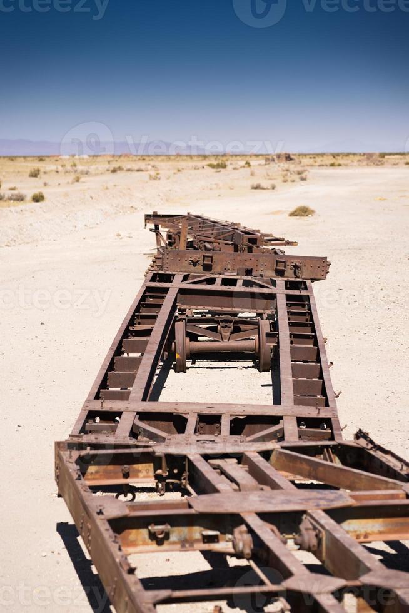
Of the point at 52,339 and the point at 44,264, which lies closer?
the point at 52,339

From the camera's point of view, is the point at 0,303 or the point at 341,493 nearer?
the point at 341,493

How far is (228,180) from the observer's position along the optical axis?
51.2 m

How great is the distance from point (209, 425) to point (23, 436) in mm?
2242

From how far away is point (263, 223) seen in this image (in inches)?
969

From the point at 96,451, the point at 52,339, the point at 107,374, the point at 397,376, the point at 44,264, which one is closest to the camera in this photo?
the point at 96,451

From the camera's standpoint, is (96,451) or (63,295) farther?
(63,295)

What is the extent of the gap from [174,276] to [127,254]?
7505mm

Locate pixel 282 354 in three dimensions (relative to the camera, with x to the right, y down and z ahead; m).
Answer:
(0.91, 0.57, 7.19)

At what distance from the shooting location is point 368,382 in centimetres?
850

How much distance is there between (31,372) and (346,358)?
4730 millimetres

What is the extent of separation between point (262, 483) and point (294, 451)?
76cm

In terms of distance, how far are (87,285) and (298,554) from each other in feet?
33.3

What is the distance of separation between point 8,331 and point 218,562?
7.16 meters

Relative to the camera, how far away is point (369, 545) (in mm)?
4848

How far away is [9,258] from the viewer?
57.7 feet

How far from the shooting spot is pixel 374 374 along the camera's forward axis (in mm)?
8812

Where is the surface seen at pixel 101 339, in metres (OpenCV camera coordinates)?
(-1.73, 0.55, 10.34)

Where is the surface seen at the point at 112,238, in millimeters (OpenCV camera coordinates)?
(-3255, -2411, 21844)

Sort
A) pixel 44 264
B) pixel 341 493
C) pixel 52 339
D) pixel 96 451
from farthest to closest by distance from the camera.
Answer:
pixel 44 264
pixel 52 339
pixel 96 451
pixel 341 493

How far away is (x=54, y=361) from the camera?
9273 mm

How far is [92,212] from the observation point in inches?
1099

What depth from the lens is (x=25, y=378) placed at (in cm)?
855
